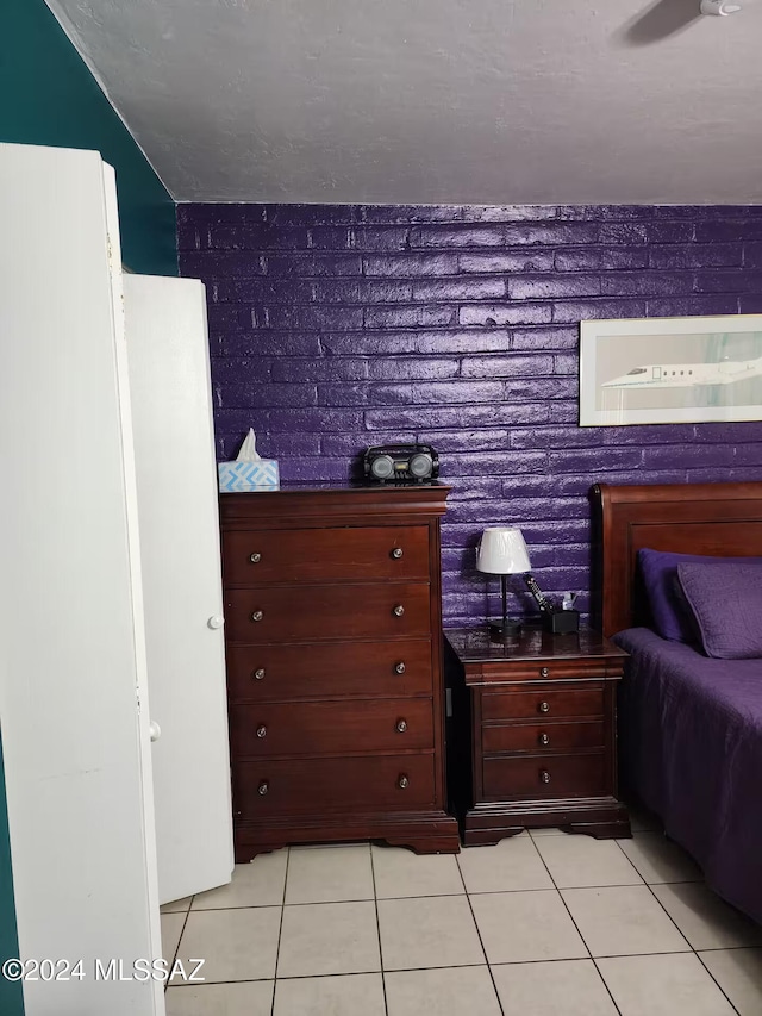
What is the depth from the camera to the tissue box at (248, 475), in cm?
292.2
